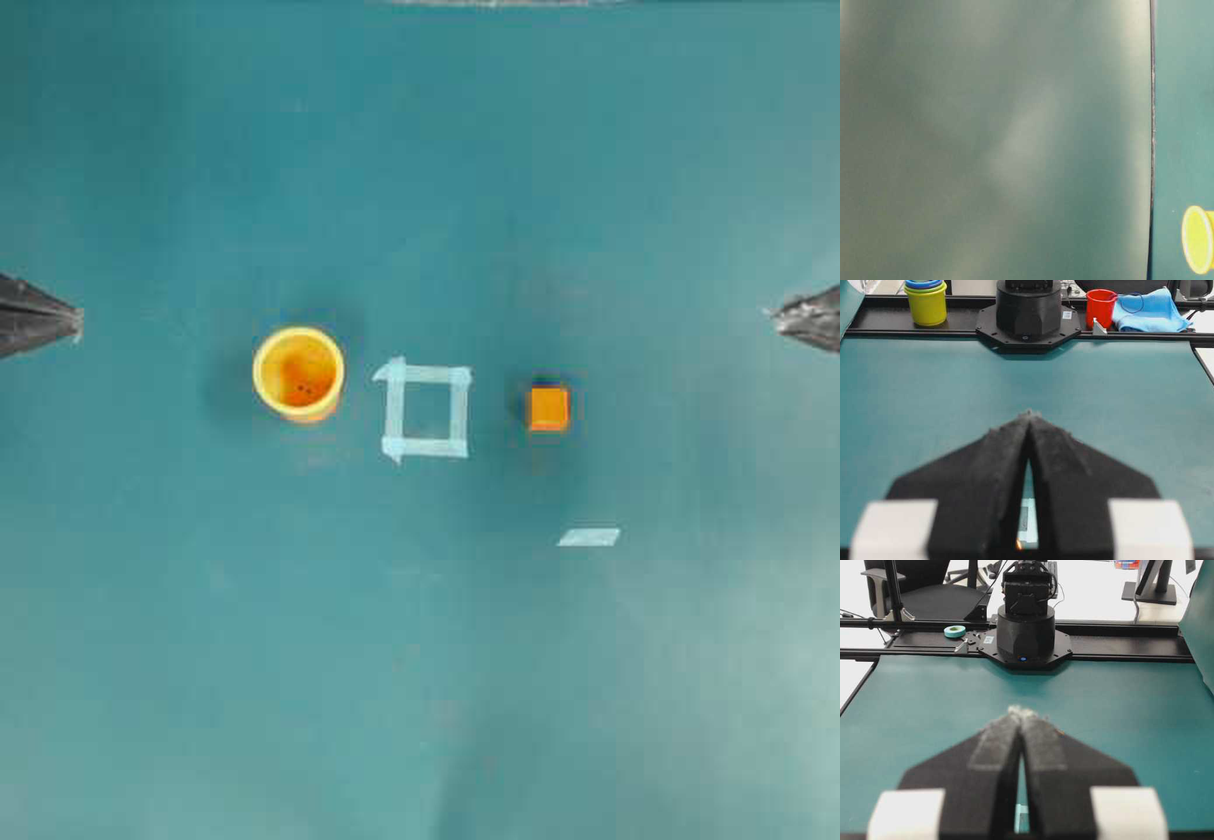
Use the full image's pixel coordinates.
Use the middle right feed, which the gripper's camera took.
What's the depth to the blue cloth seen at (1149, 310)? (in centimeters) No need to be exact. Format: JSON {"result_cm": 95}
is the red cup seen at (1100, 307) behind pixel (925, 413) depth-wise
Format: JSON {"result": true}
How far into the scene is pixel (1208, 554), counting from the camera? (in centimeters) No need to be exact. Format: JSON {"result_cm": 8}
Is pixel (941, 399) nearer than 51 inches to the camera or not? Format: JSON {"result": true}
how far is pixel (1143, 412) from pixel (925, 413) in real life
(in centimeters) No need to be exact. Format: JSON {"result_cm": 33}
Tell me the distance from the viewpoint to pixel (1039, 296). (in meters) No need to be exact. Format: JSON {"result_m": 0.76}
